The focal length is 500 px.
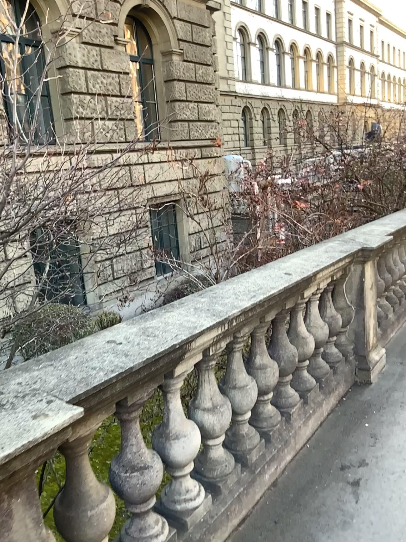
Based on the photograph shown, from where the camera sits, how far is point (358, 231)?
12.0 feet

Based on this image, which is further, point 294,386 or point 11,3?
point 294,386

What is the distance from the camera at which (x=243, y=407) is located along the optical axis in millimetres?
2487

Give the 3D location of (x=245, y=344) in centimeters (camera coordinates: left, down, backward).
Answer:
(-21, 36, -244)

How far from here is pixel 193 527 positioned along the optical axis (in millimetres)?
2084

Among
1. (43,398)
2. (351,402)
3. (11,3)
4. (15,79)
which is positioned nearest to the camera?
(43,398)

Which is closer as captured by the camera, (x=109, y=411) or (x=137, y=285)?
(x=109, y=411)

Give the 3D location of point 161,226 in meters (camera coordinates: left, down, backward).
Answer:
(0.38, -0.41, -4.55)

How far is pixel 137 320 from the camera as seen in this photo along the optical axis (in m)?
1.96

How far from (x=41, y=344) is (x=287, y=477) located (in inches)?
60.7

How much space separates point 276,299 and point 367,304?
1.52 metres

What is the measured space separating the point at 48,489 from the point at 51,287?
90 centimetres

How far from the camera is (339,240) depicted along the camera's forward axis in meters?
3.44

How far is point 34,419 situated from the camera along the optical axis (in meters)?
1.21

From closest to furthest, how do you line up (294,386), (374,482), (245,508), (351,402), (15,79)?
(15,79) < (245,508) < (374,482) < (294,386) < (351,402)

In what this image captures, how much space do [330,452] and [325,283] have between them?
3.37ft

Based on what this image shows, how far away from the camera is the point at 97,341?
173 cm

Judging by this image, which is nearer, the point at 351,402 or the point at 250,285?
the point at 250,285

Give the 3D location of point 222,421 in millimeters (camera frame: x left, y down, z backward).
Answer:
(-91, 711, -2377)

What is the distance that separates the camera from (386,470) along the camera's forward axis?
268cm

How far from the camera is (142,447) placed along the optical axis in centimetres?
188

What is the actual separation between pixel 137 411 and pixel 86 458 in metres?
0.29

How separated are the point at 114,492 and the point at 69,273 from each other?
3.01 ft
